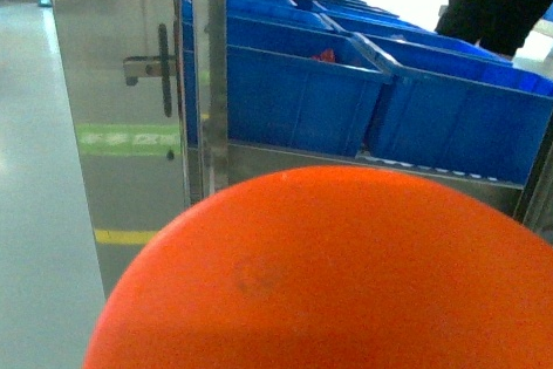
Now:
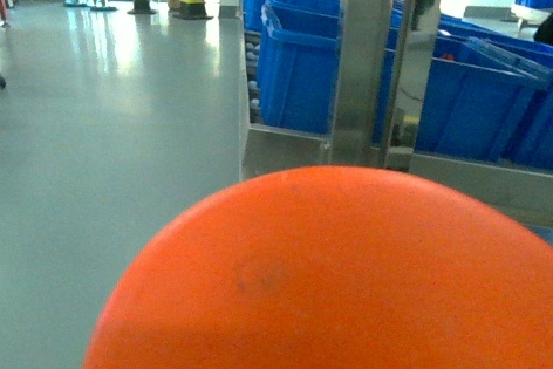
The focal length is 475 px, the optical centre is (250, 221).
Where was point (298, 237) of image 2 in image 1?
moved
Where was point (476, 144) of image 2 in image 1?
[331, 139]
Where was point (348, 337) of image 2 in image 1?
moved
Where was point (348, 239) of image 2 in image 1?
moved
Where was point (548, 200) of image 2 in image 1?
hidden
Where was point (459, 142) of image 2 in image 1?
[313, 136]
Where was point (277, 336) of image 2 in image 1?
moved
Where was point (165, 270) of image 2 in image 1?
on the gripper
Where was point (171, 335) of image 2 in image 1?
on the gripper
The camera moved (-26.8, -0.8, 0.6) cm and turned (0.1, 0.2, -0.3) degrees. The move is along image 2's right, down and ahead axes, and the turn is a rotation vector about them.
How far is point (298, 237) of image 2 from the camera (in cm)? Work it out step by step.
Same point in image 1: it moved, so can't triangulate
Depth by eye ≈ 7.6 cm
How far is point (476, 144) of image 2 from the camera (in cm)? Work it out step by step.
Same point in image 1: (331, 139)
Lens distortion: small
Corrected for the turn = (331, 139) rotated by (-0.1, -0.2, 0.3) degrees = (330, 140)
Shift in x = 330 − 476 = -146 px
Pixels from centre = 330 − 250 = 80 px
Depth = (focal length × move right − pixels from centre × move ahead) ÷ shift = (475 × (-26.8) − 80 × 0.6) ÷ (-146) = (-12730 − 48) ÷ (-146) = -12778 ÷ (-146) = 87.5 cm
